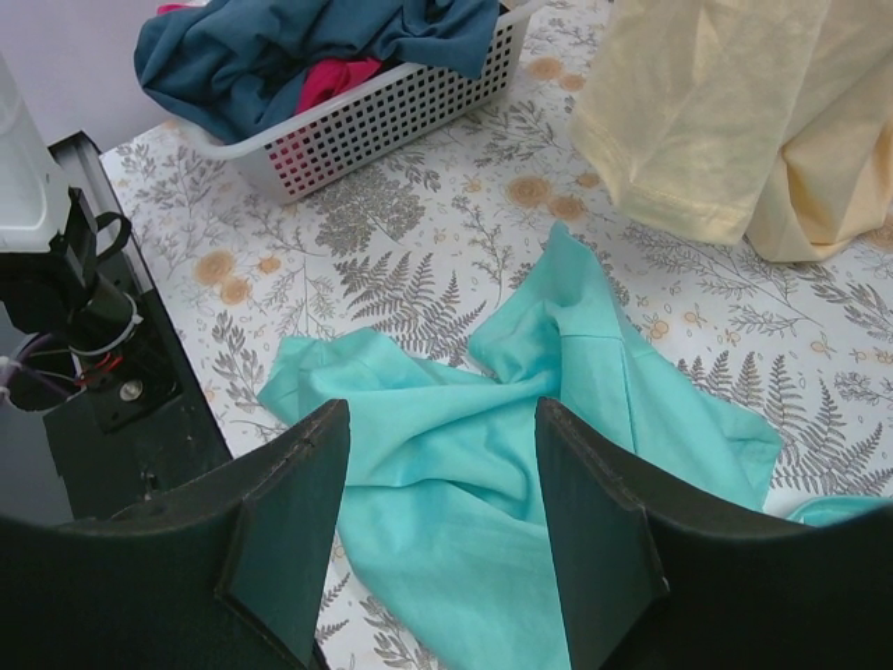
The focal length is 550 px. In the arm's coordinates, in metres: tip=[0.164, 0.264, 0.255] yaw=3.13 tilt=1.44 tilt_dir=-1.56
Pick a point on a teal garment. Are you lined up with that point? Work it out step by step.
Teal garment: pixel (441, 524)
Where the gripper would land if lowered vertically: (495, 552)
Gap right in the picture ≈ -0.032 m
Gap up in the picture ≈ 0.019 m
Picture right, in the arm's axes = (cos(yaw), sin(yaw)) = (cos(3.13), sin(3.13)) = (-1.000, 0.012)
Picture up, in the arm's axes = (-sin(yaw), cos(yaw)) = (-0.012, -1.000)
Move = gap right · picture right + gap up · picture up = -0.032 · (-1.000, 0.012) + 0.019 · (-0.012, -1.000) = (0.032, -0.019) m
New position = tip + move = (0.164, 0.264) + (0.032, -0.019) = (0.196, 0.245) m
Distance to move = √(0.032² + (-0.019)²) = 0.037 m
Lined up (within 0.02 m)? 0.037 ≥ 0.02, so no
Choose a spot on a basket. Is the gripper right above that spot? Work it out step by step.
Basket: pixel (339, 136)
Where the gripper would land if lowered vertically: (495, 552)
Gap right in the picture ≈ -0.120 m
Gap up in the picture ≈ 0.349 m
Picture right, in the arm's axes = (cos(yaw), sin(yaw)) = (cos(3.13), sin(3.13)) = (-1.000, 0.012)
Picture up, in the arm's axes = (-sin(yaw), cos(yaw)) = (-0.012, -1.000)
Move = gap right · picture right + gap up · picture up = -0.120 · (-1.000, 0.012) + 0.349 · (-0.012, -1.000) = (0.116, -0.350) m
New position = tip + move = (0.164, 0.264) + (0.116, -0.350) = (0.280, -0.086) m
Distance to move = √(0.116² + (-0.350)²) = 0.369 m
Lined up (within 0.02 m)? 0.369 ≥ 0.02, so no
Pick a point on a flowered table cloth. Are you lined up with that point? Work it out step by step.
Flowered table cloth: pixel (420, 243)
Where the gripper would land if lowered vertically: (495, 552)
Gap right in the picture ≈ -0.058 m
Gap up in the picture ≈ 0.274 m
Picture right, in the arm's axes = (cos(yaw), sin(yaw)) = (cos(3.13), sin(3.13)) = (-1.000, 0.012)
Picture up, in the arm's axes = (-sin(yaw), cos(yaw)) = (-0.012, -1.000)
Move = gap right · picture right + gap up · picture up = -0.058 · (-1.000, 0.012) + 0.274 · (-0.012, -1.000) = (0.055, -0.275) m
New position = tip + move = (0.164, 0.264) + (0.055, -0.275) = (0.219, -0.011) m
Distance to move = √(0.055² + (-0.275)²) = 0.280 m
Lined up (within 0.02 m)? 0.280 ≥ 0.02, so no
